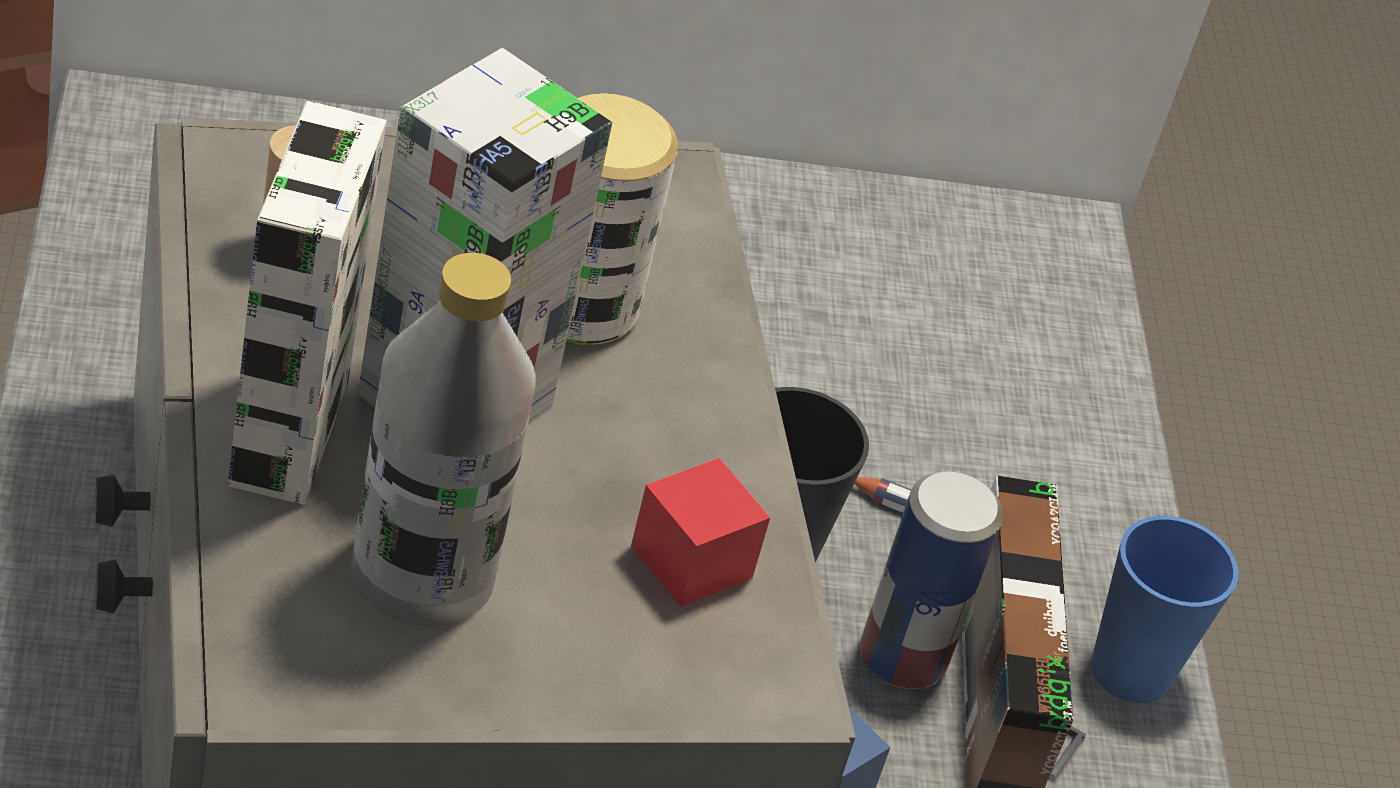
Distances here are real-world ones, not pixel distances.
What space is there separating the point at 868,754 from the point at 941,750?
2.99 inches

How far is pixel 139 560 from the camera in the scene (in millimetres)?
1671

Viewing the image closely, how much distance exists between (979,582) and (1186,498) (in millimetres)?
1482

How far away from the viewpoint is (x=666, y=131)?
59.83 inches

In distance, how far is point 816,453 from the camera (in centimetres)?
175.9

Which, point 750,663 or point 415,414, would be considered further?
point 750,663

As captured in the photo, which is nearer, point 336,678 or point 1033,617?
point 336,678

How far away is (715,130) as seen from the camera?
2043 millimetres

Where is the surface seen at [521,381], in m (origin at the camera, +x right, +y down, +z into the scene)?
(-0.079, -0.006, 1.339)

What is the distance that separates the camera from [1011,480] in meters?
1.746

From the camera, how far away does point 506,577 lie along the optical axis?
4.756 ft

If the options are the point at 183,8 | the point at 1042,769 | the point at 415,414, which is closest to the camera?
the point at 415,414

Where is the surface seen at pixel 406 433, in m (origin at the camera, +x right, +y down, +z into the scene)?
(-0.130, 0.018, 1.338)

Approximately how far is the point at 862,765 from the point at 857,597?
161 mm

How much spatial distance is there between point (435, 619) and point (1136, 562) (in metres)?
0.504

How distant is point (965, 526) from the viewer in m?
1.647

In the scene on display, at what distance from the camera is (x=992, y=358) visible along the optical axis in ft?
6.408
